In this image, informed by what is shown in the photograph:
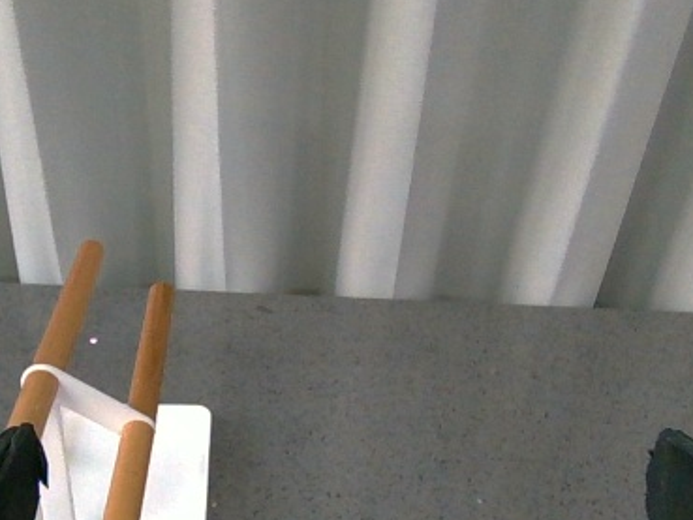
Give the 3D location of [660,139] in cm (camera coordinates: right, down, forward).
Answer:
(26.2, -10.0, 66.5)

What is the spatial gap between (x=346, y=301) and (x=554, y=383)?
18.8 centimetres

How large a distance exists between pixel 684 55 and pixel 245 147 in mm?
353

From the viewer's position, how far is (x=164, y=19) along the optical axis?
56.6 cm

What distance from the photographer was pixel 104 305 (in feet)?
2.062

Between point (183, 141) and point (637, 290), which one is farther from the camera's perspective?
point (637, 290)

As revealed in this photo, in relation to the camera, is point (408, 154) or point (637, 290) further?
point (637, 290)

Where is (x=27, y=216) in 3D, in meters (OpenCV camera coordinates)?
(-0.269, -0.037, 0.610)

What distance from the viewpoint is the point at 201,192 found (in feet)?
2.011

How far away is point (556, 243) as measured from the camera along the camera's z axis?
2.178ft

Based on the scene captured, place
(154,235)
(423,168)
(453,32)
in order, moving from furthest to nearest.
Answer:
(154,235), (423,168), (453,32)

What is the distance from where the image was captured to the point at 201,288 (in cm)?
66.9

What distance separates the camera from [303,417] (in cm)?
52.2

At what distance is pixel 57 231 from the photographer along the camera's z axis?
0.611 meters

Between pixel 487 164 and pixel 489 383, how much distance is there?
0.190m

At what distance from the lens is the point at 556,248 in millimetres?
665

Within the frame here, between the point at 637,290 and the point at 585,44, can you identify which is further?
the point at 637,290

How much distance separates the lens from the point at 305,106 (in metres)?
0.611

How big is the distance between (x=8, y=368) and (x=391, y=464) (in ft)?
0.952

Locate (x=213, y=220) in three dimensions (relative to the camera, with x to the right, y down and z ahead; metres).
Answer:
(-0.112, -0.033, 0.621)

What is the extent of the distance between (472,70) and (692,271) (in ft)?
0.943

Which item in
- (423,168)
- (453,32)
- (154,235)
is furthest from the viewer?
(154,235)

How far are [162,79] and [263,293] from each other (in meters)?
0.207
